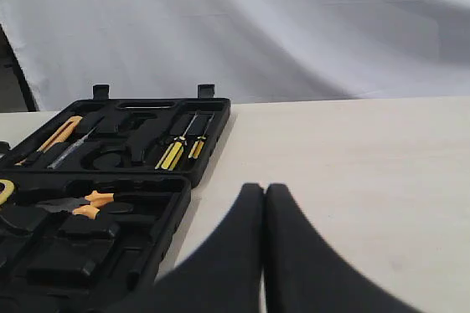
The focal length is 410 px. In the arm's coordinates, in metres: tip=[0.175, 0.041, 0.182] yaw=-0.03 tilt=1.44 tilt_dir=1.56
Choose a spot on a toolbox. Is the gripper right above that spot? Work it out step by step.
Toolbox: at (67, 253)
Going straight down, the gripper lands: below the image
Error right in the image ≈ -0.194 m
Error up in the image ≈ 0.189 m
Image right, in the arm's axes = (cos(yaw), sin(yaw)) = (cos(-0.03), sin(-0.03)) = (1.000, -0.030)
Image up, in the arm's axes = (-sin(yaw), cos(yaw)) = (0.030, 1.000)
Move = error right × image right + error up × image up = -0.194 × (1.000, -0.030) + 0.189 × (0.030, 1.000) = (-0.188, 0.195) m
Goal = tip + move = (0.175, 0.041) + (-0.188, 0.195) = (-0.013, 0.236) m
Distance to move = √((-0.188)² + 0.195²) = 0.271 m
Lined up (within 0.02 m)? 0.271 ≥ 0.02, so no
